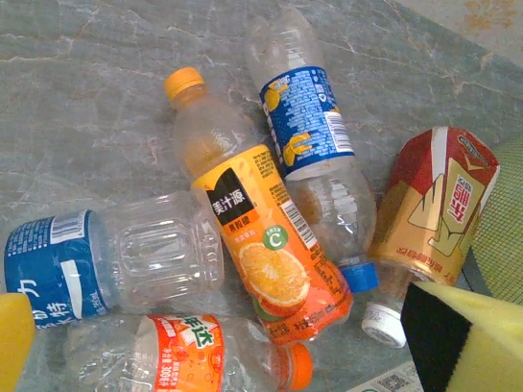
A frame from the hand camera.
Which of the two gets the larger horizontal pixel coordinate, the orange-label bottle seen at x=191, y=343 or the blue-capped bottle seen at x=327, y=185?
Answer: the blue-capped bottle
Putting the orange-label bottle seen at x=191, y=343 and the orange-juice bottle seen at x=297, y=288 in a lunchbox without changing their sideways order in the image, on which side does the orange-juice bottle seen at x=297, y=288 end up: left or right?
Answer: right
